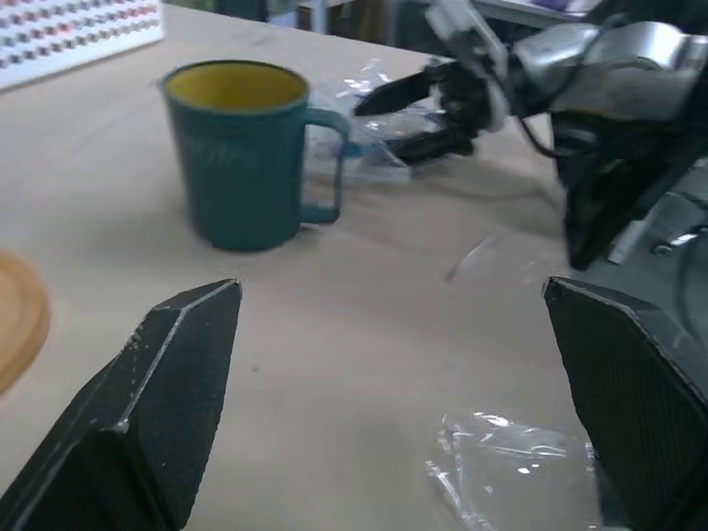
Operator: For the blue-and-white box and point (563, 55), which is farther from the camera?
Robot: not in this picture
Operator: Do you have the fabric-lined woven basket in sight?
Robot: nope
Operator: Tell me the distance from the viewpoint to point (471, 218). In meters, please.
Robot: 0.323
Operator: Can you measure the mug at (238, 155) to point (292, 257)? In meters, please.
Robot: 0.071
Operator: how about point (402, 343), is it farther than 0.1 m from the camera
Robot: yep
